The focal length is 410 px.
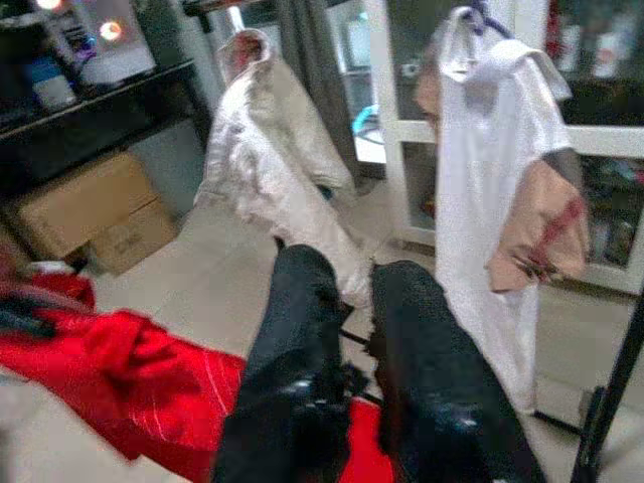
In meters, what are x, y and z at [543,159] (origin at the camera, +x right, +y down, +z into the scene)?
(0.208, -0.071, 0.369)

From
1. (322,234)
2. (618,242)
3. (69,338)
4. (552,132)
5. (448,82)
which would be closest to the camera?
(69,338)

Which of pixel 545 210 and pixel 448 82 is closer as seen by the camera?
pixel 545 210

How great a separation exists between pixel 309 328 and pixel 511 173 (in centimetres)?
41.7

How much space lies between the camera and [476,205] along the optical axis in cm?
55.8

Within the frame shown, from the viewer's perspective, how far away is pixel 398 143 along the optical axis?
3.617ft

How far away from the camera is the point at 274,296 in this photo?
78 mm

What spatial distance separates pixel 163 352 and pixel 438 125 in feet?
1.74

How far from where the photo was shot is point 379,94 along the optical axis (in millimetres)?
1045

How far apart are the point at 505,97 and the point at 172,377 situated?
1.297 ft

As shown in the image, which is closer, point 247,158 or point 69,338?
point 69,338

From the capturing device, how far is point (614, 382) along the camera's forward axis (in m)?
0.60

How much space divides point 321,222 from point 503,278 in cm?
30.6

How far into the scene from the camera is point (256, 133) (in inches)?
24.06

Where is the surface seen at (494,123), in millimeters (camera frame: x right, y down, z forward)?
(194, -126, 443)

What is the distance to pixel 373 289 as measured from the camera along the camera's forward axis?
8.7 cm

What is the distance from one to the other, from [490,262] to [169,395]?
37.8 cm

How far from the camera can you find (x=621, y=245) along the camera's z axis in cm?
95.6

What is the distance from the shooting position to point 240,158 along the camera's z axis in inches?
25.54

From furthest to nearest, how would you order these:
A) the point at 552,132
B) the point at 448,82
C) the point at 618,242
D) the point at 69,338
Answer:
the point at 618,242
the point at 448,82
the point at 552,132
the point at 69,338

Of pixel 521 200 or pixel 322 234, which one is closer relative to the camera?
pixel 521 200

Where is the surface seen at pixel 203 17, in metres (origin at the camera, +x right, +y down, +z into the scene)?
(-0.205, -0.386, 0.703)

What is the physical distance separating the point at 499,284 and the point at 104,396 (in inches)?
16.14
